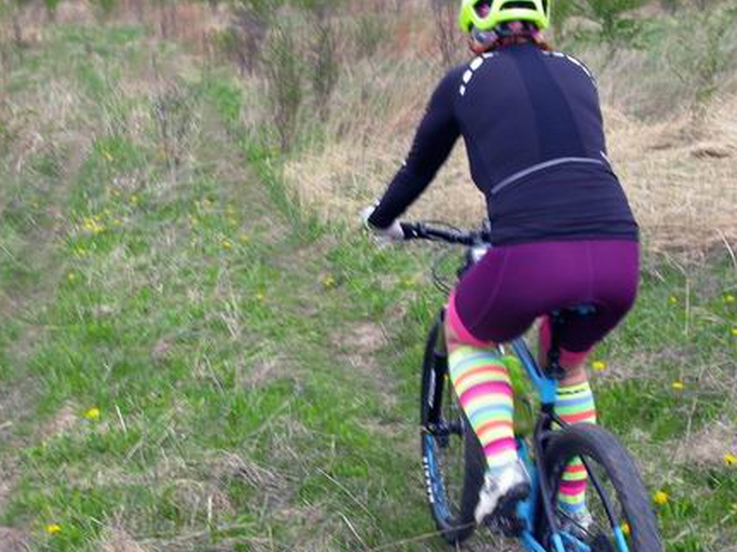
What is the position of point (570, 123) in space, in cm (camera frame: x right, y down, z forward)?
(56, -42, 315)

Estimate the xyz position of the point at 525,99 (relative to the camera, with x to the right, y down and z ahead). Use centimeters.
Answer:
(44, -49, 316)

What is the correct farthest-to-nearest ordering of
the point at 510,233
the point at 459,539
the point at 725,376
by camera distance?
the point at 725,376
the point at 459,539
the point at 510,233

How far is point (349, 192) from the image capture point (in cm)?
910

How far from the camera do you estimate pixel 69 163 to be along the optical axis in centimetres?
1069

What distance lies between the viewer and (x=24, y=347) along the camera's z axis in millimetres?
6139

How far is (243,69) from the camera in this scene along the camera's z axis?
1527 centimetres

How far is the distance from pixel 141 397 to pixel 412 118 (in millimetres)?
6409

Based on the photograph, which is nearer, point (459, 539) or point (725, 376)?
point (459, 539)

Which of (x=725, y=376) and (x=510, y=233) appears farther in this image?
(x=725, y=376)

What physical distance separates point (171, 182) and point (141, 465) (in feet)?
17.2

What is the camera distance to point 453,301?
3.43 m

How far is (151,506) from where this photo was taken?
4216 mm

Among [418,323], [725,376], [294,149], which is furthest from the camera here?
[294,149]

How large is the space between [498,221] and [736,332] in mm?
3034

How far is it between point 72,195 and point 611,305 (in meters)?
7.11

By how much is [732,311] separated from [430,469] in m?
2.59

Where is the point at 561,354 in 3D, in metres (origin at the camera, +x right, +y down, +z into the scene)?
(0.56, 0.23, 3.29)

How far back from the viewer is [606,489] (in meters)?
3.00

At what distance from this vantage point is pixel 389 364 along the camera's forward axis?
5.87 m

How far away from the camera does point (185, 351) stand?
19.4 feet

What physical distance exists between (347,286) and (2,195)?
137 inches

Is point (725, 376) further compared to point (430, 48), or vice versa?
point (430, 48)
